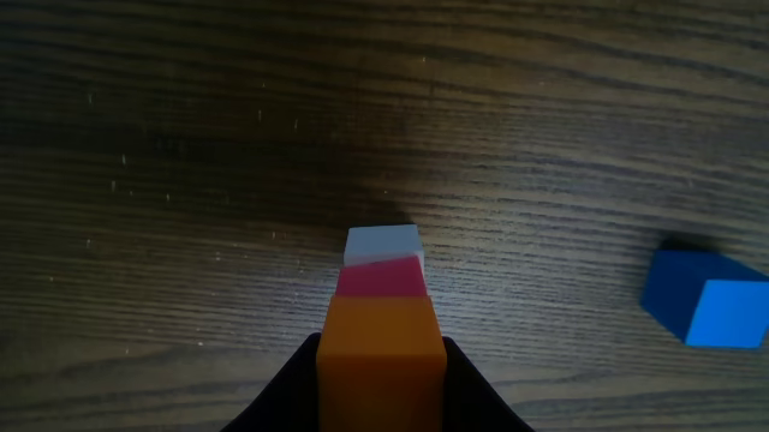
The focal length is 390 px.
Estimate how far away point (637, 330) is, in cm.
16.4
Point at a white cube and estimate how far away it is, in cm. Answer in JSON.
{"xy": [382, 244], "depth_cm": 13.3}
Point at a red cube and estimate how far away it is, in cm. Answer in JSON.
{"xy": [381, 277], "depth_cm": 11.3}
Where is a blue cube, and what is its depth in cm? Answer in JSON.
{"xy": [707, 298], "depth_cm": 13.0}
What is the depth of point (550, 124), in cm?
13.9
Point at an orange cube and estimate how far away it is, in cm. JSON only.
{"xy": [380, 348], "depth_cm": 8.1}
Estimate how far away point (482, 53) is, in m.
0.132
